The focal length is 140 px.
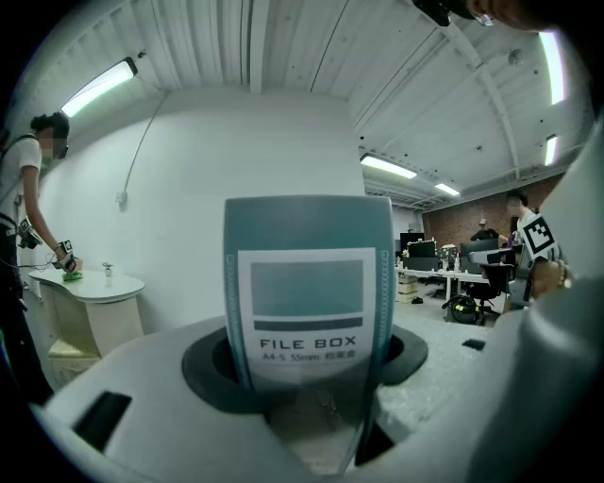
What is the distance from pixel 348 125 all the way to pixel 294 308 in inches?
64.37

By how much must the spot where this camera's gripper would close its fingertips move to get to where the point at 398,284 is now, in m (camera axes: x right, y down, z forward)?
(1.951, 0.876, 2.443)

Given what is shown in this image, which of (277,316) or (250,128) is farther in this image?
(250,128)

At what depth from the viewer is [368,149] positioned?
2.058 meters

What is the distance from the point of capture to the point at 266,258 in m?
0.065

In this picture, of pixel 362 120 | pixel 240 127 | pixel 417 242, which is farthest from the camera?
pixel 417 242

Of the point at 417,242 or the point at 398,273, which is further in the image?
the point at 398,273

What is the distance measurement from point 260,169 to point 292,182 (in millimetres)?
234

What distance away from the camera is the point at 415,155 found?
80.29 inches

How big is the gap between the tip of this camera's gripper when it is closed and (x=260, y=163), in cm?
102.4

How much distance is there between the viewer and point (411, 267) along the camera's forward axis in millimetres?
2311

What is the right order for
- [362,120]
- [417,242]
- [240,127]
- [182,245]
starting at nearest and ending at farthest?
[182,245]
[240,127]
[362,120]
[417,242]

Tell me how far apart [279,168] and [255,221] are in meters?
0.998

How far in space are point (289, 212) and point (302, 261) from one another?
0.079 feet

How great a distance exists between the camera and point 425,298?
8.138ft

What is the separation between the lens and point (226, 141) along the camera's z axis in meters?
0.846

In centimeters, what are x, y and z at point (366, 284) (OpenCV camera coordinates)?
(3.0, 2.2, 6.4)

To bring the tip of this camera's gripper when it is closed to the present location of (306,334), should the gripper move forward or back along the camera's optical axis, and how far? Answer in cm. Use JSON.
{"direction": "back", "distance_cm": 4.9}

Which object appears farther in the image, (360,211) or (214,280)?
(214,280)

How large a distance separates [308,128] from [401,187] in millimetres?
3564

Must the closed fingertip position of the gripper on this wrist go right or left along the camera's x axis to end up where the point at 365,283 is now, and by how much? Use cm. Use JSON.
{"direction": "right", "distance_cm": 2.2}

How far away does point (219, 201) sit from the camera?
2.651 feet

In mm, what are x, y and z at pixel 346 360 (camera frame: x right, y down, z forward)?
(22, 63, 59)

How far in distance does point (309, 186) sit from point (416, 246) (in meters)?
2.604

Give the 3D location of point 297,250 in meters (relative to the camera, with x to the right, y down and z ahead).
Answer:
(-0.003, 0.005, 0.065)

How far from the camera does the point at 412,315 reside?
1858 mm

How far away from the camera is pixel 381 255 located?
0.214 feet
